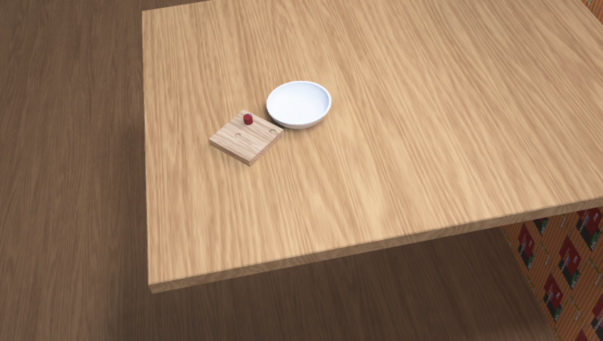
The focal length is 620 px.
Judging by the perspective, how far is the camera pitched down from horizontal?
48 deg.
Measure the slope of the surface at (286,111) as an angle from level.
0 deg.
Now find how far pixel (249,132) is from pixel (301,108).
12.1 cm.
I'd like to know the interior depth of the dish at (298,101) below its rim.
2.1 cm.
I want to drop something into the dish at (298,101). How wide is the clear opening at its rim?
11.6 cm.
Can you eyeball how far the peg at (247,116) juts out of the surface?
1.4 cm.
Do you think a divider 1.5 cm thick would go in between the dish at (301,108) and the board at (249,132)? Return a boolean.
False
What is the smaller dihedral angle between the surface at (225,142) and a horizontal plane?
0 deg.
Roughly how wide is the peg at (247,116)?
1.7 cm.
